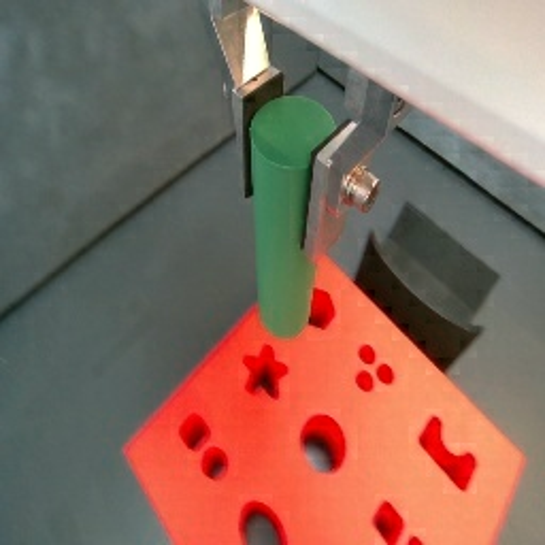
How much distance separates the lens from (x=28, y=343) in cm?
34.5

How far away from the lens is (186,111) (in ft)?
1.480

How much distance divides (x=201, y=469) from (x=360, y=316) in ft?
0.568

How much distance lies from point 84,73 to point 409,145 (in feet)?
1.469

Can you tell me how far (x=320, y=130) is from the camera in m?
0.125

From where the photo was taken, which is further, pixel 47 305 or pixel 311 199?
pixel 47 305

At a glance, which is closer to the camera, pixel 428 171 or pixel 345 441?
pixel 345 441

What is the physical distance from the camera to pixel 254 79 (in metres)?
0.127

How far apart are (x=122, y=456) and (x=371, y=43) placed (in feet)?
1.052

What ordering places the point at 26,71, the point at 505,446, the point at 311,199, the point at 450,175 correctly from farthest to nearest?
the point at 450,175 > the point at 26,71 > the point at 505,446 > the point at 311,199

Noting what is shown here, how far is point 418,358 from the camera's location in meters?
0.298

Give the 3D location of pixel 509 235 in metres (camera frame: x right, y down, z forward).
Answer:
(0.321, -0.039, 0.435)

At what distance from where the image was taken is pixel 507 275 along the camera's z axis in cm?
40.6

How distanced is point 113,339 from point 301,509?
0.230m

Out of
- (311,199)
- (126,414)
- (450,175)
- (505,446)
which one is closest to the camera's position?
(311,199)

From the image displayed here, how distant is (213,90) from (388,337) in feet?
1.133

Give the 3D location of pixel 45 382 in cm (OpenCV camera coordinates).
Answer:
(-21.9, 8.0, 32.8)

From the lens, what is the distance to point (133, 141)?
1.361 ft

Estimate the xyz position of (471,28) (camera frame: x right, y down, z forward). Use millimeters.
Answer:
(37, -34, 60)

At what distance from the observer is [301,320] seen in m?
0.182

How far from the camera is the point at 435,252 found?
1.278ft

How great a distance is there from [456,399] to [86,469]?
12.92 inches

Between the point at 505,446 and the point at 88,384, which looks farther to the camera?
the point at 88,384
